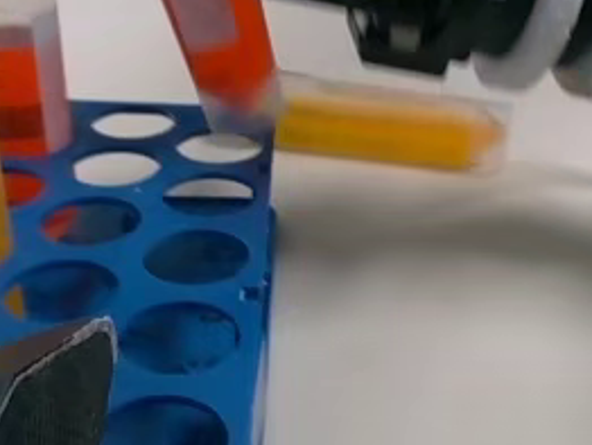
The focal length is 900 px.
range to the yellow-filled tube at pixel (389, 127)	15.3 inches
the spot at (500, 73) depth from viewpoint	11.2 inches
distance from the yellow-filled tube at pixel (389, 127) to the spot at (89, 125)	5.3 inches
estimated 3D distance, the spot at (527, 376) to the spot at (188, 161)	5.0 inches
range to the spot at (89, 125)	12.6 inches
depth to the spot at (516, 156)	15.6 inches
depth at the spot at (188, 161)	11.5 inches
